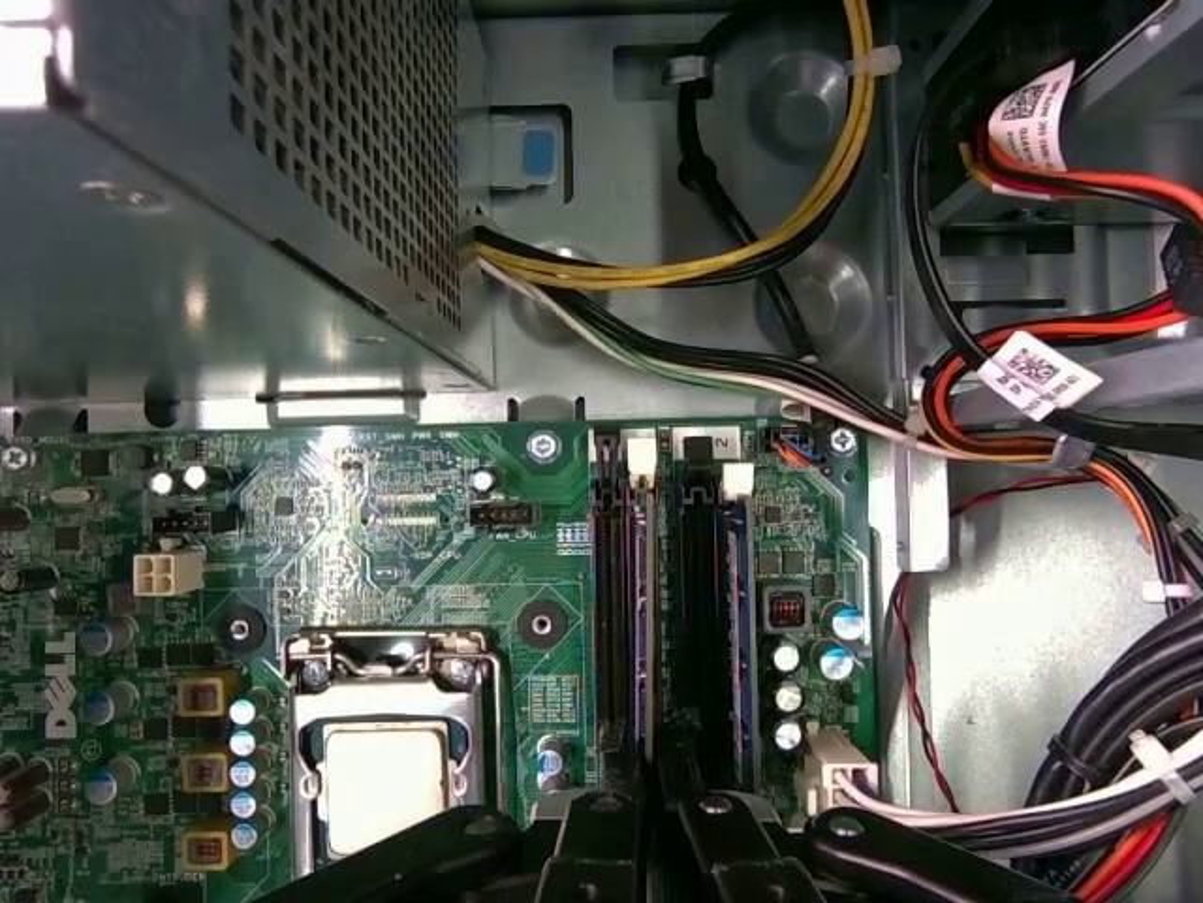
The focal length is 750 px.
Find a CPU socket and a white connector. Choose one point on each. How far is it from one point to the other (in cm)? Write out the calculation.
CPU socket: pixel (388, 781), depth ≈ 17.6 cm
White connector: pixel (837, 762), depth ≈ 15.8 cm
Difference in the image plane ≈ 10.2 cm
Depth difference = 17.6 - 15.8 = 1.8 cm
Distance = sqrt(difference in the image plane^2 + depth difference^2) = sqrt(10.2^2 + 1.8^2) = 10.4 cm
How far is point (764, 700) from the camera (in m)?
0.171
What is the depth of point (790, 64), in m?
0.193
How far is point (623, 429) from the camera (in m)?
0.179
